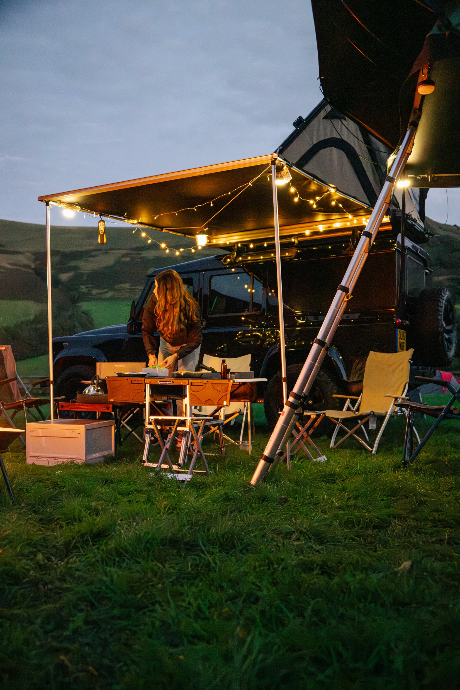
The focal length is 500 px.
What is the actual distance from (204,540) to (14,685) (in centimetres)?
106

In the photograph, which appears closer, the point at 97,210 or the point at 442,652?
the point at 442,652

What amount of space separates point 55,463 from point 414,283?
3.88 m

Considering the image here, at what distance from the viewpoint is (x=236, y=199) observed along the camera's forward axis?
5.10 meters

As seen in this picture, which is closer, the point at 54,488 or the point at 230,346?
the point at 54,488

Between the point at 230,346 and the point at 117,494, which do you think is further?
the point at 230,346

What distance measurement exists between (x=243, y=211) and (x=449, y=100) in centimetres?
245

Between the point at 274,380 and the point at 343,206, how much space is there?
1.96 meters

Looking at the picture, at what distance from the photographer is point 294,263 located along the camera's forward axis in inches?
210

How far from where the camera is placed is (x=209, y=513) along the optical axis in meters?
2.54

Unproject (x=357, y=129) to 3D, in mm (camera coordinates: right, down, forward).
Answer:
(1418, -2385, 5500)

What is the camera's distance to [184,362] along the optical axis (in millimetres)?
4480

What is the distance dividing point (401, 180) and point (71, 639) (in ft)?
13.7

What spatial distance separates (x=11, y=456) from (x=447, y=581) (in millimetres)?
4010

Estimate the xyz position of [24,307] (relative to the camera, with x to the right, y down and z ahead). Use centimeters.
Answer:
(-846, -152, 2039)

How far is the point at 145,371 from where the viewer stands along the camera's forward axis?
3.95m

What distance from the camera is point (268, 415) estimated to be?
5.20m

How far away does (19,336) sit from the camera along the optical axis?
695 inches

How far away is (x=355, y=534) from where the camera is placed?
2.36m

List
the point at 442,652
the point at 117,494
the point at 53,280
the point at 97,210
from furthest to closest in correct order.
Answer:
the point at 53,280
the point at 97,210
the point at 117,494
the point at 442,652

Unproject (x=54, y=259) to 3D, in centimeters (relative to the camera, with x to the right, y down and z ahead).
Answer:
(-915, -447, 2584)

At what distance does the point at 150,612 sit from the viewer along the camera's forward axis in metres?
1.65

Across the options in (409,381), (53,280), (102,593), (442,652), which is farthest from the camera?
(53,280)
